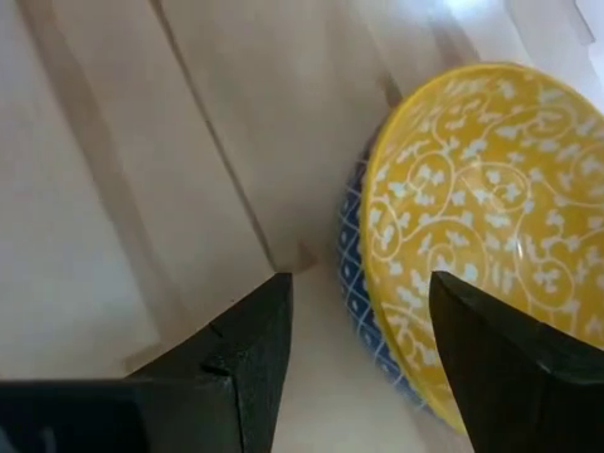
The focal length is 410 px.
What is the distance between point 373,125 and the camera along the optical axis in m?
0.177

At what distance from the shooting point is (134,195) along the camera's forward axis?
15.0 centimetres

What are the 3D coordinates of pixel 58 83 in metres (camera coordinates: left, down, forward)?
(0.087, -0.051, 0.153)

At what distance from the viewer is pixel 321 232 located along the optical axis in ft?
0.531

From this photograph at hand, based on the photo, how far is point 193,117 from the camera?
0.160 metres

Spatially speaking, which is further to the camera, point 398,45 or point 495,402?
point 398,45

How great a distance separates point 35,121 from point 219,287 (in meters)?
0.085

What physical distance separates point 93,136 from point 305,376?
114 millimetres

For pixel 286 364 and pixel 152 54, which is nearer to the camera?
pixel 286 364

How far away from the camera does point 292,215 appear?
0.162 metres

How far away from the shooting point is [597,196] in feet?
0.544

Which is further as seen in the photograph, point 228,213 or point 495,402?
point 228,213

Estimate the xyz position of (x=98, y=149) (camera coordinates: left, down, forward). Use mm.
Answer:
(72, -27, 151)

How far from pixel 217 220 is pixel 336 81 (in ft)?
0.261

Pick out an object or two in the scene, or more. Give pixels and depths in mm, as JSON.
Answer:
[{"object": "yellow bowl", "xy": [517, 220], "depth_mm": 177}]

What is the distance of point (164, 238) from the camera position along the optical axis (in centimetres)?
14.9

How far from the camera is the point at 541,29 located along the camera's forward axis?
0.216m

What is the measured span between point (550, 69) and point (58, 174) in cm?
23.6
